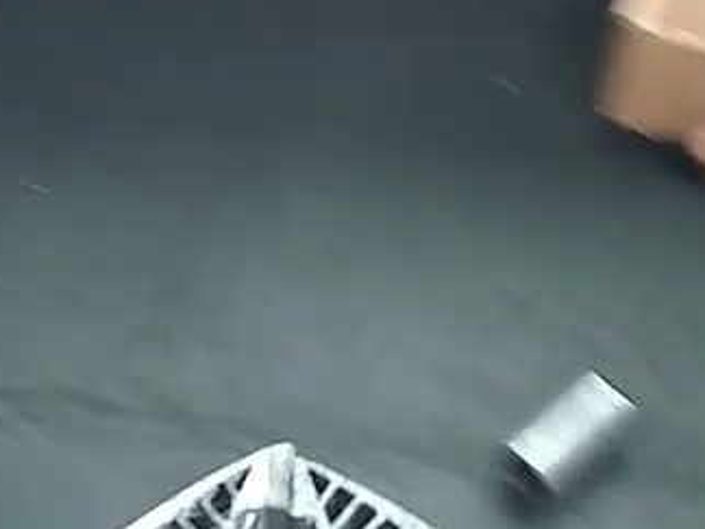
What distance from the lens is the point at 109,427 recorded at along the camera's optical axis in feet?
1.15

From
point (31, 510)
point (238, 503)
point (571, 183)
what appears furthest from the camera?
point (571, 183)

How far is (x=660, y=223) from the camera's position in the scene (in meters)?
0.43

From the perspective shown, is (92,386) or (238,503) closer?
(238,503)

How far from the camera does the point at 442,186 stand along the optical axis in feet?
1.47

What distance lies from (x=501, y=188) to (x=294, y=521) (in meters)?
0.34

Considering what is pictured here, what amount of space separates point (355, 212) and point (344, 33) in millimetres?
154

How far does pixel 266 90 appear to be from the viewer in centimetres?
51.3

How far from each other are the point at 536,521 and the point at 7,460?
0.18 m

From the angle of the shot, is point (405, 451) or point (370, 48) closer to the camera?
point (405, 451)

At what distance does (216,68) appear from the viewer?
0.53 meters

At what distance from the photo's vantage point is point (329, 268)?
41.0cm

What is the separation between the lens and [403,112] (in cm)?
49.4

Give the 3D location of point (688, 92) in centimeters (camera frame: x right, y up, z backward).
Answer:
(15.2, 7.7, -44.6)

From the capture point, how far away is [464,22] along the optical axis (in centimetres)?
55.3

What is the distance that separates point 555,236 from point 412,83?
0.13 metres

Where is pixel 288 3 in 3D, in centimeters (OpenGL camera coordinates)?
(-3.7, 15.0, -58.0)
